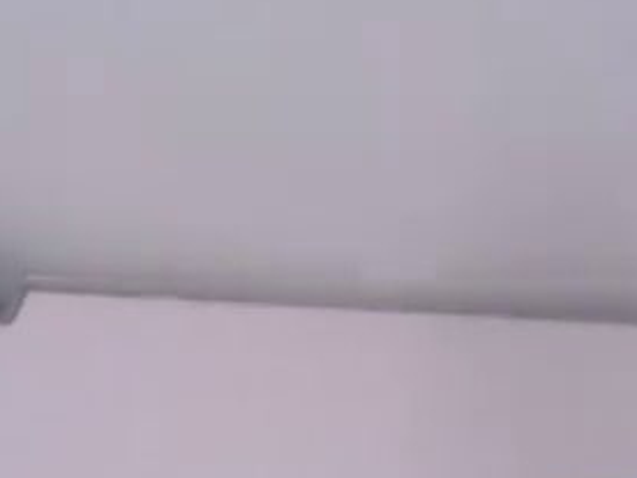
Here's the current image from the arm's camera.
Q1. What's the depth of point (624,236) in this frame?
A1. Maybe 573 millimeters.

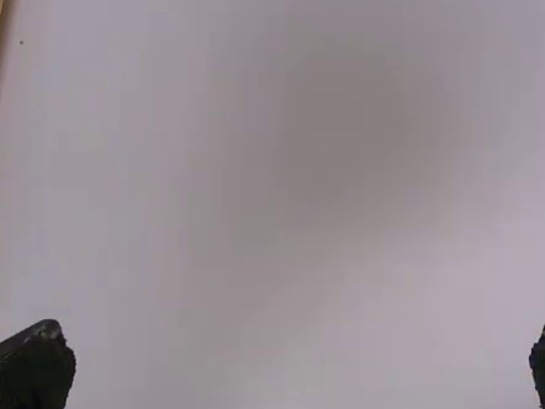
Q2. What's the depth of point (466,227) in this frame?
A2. Maybe 204 millimeters.

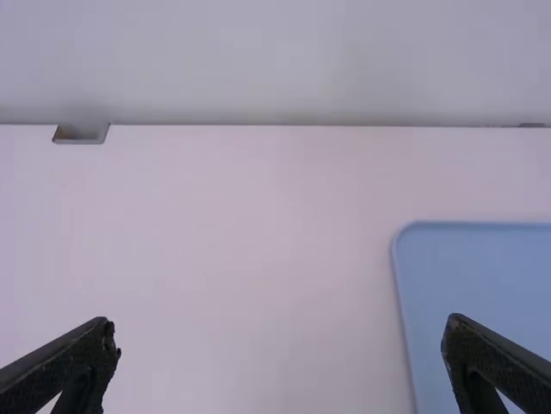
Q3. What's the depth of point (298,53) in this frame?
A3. Maybe 363 millimeters.

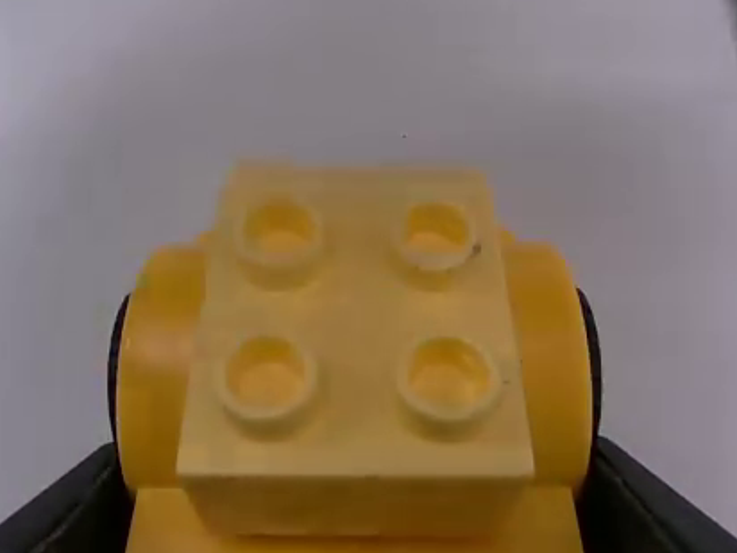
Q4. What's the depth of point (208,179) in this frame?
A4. Maybe 142 millimeters.

